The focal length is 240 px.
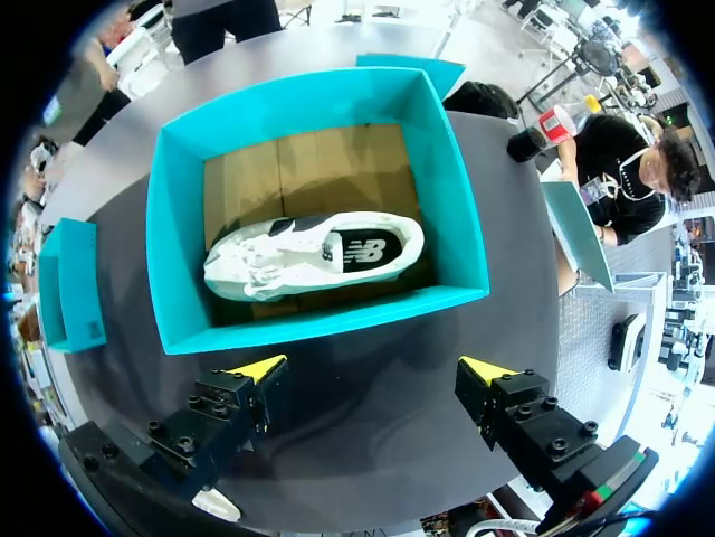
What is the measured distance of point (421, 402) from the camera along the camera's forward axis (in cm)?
36.4

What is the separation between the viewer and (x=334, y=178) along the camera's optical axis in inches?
13.34

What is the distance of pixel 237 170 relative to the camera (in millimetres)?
313

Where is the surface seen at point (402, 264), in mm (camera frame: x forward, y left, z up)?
(248, -31, 11)

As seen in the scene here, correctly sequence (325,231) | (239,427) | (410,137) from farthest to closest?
(410,137) > (325,231) > (239,427)

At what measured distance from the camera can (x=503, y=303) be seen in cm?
38.5

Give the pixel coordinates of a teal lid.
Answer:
[66, 286]

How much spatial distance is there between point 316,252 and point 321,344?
165 millimetres

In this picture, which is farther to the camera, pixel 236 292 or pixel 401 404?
pixel 401 404

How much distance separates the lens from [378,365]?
353 millimetres

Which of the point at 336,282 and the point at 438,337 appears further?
the point at 438,337

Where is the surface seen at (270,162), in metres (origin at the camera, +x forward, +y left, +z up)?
(0.322, 0.165, 0.181)

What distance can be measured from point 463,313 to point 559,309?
276 millimetres

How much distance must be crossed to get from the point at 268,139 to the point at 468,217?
332 millimetres

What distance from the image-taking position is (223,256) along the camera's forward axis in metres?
0.249

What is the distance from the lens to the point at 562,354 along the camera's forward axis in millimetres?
1341

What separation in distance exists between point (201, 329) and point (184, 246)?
11.9 centimetres

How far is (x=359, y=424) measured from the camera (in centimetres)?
34.9
